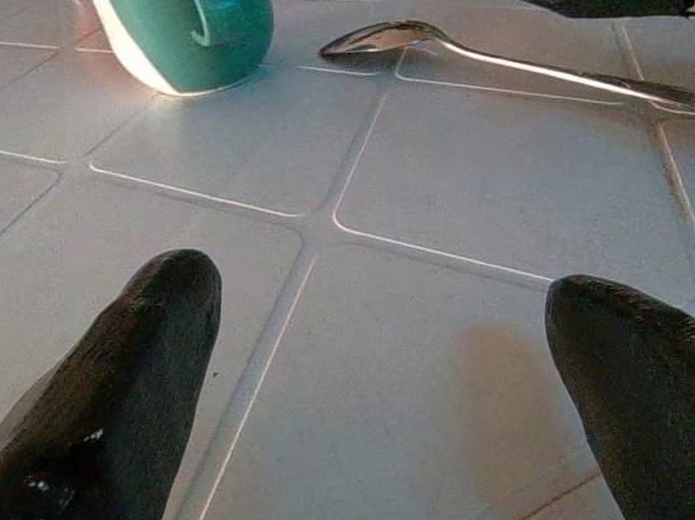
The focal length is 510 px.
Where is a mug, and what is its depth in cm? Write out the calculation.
Location: (185, 15)
Edges: (102, 23), (272, 23)
Apparent size = 272 - 102 = 170 px
Physical size ~ 7.3 cm
Depth = focal length * physical size / apparent size = 510 * 7.3 / 170 = 21.9 cm
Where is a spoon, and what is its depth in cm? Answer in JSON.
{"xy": [383, 37], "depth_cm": 24.0}
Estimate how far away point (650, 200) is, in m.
0.151
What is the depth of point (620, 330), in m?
0.078
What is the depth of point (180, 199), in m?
0.177
